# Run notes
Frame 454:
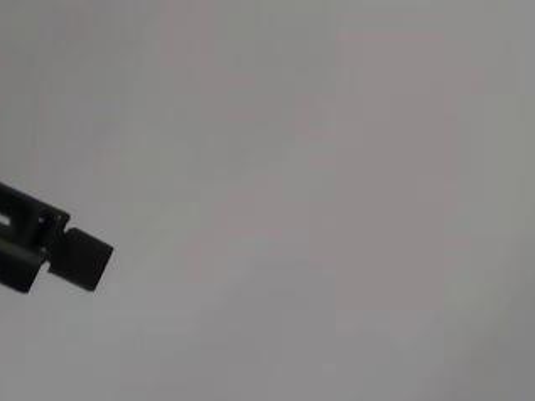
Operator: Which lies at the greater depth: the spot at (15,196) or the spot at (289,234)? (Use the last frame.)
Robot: spot at (289,234)
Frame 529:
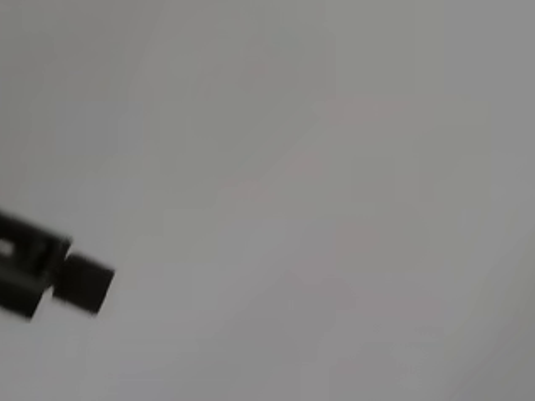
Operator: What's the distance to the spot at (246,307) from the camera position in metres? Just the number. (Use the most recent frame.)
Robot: 0.631
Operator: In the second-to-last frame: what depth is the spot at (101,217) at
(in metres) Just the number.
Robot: 0.721
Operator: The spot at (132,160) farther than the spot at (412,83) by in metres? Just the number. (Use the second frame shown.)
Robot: 0.129
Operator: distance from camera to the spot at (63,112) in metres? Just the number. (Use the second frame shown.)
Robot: 0.800
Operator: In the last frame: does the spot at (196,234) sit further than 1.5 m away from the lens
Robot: No
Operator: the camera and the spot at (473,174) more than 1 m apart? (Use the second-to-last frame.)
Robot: No
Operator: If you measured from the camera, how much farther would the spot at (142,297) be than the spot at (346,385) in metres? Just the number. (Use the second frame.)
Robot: 0.121
